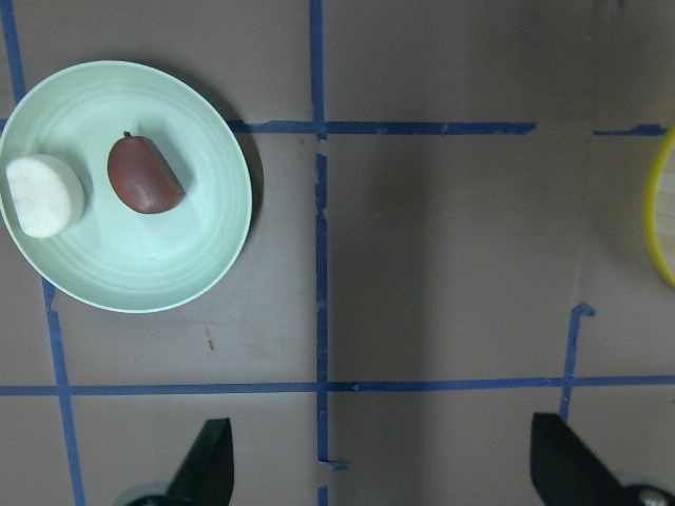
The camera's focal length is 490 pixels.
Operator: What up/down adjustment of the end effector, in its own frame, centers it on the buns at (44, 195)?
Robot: 0.078 m up
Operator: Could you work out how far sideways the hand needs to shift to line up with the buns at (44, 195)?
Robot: 0.242 m to the left
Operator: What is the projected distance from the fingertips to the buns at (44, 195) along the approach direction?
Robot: ~0.224 m
